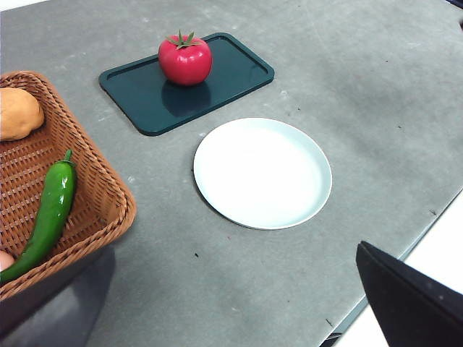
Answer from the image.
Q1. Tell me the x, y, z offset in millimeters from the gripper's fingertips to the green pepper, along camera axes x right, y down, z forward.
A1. (-199, 9, 229)

